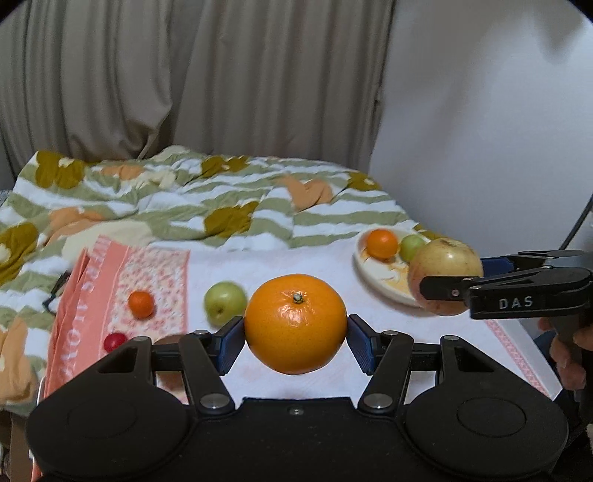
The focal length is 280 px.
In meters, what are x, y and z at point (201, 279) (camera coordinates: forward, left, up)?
(0.382, 0.137, -0.030)

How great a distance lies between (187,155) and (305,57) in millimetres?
777

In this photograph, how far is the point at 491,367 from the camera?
69mm

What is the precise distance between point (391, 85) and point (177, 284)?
1.41m

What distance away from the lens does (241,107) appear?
49.54 inches

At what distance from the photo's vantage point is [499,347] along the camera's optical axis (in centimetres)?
34.0

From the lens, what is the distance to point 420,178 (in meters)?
1.14

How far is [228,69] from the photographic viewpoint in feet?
3.62

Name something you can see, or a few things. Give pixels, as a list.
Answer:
- white cloth (282, 267)

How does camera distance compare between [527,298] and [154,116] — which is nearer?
[527,298]

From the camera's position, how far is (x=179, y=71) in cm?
101.1

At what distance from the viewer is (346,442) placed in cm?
4.8

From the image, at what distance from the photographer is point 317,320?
13.0 cm

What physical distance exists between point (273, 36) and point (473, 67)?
0.92 m

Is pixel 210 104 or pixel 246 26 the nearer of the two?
pixel 246 26

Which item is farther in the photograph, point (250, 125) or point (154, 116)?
point (250, 125)

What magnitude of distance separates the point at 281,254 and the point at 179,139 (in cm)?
114.9

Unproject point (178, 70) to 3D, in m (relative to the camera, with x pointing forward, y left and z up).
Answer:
(1.006, 0.561, 0.896)
